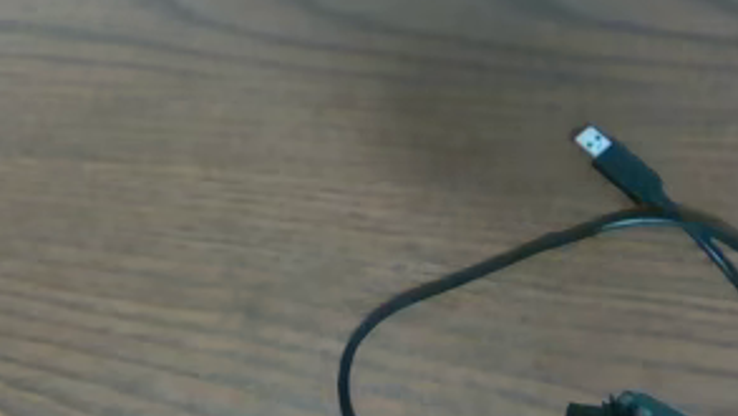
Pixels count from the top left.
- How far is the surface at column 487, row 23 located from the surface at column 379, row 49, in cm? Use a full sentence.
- The surface at column 379, row 49 lies at a distance from the surface at column 487, row 23 of about 5.4 cm.
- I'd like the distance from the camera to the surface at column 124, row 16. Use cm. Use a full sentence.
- Along the camera's viewing axis, the surface at column 124, row 16 is 43.5 cm out.
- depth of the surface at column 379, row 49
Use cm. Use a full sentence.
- The surface at column 379, row 49 appears at a camera distance of 42.1 cm.
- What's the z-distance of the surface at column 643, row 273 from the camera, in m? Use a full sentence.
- The distance between the lens and the surface at column 643, row 273 is 0.384 m.
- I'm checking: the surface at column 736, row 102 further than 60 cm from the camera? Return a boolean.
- false
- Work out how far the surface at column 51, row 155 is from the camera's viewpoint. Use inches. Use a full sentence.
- The surface at column 51, row 155 appears at a camera distance of 16.3 in.
